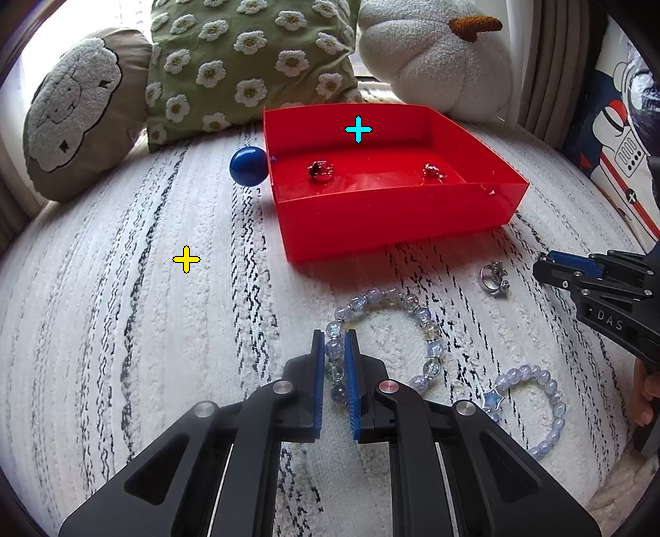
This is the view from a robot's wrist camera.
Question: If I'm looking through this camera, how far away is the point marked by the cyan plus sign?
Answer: 0.262 metres

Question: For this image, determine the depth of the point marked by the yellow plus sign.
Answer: 0.175 metres

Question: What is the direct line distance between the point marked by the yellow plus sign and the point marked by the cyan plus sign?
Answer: 0.231 metres

